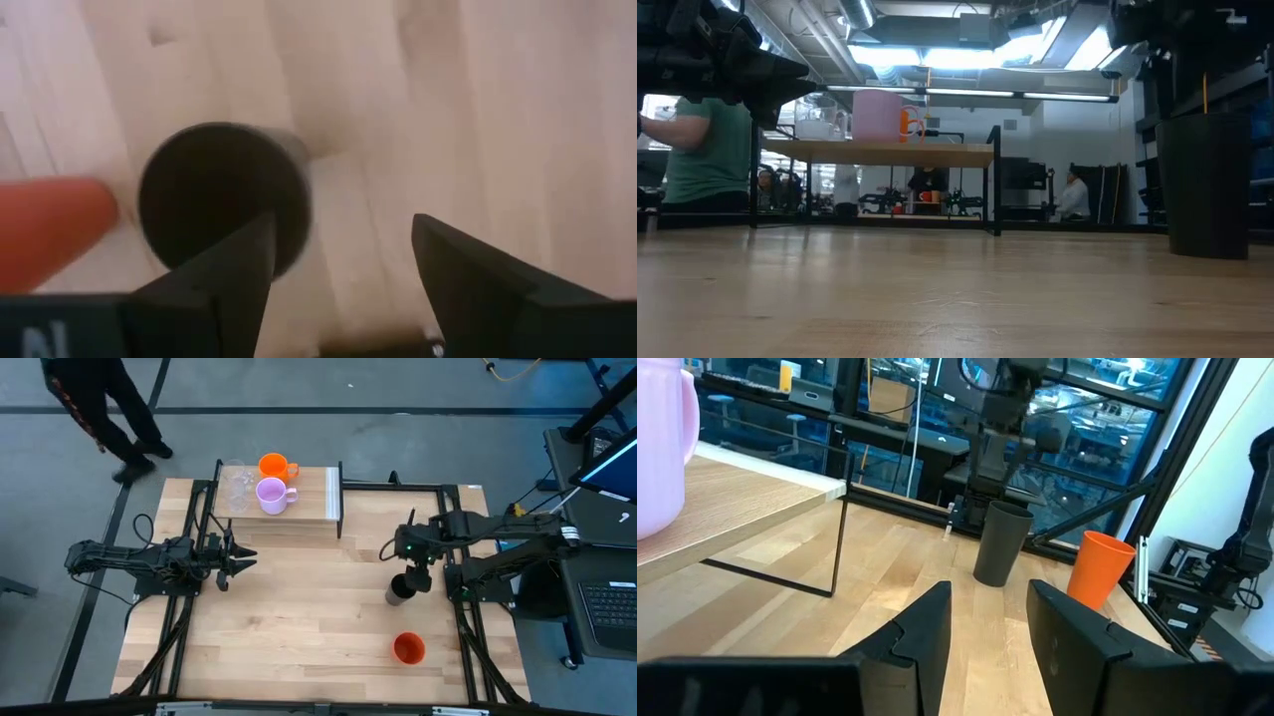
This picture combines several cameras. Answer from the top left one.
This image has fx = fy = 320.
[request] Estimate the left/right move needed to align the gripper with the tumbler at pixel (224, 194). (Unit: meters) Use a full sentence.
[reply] The TCP must translate sideways to align with the tumbler at pixel (224, 194), by 0.050 m to the left.
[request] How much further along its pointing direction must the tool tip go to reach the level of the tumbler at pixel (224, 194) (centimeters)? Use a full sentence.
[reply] Along the gripper's pointing direction, the tumbler at pixel (224, 194) lies ahead of the fingertips by 3.0 cm.
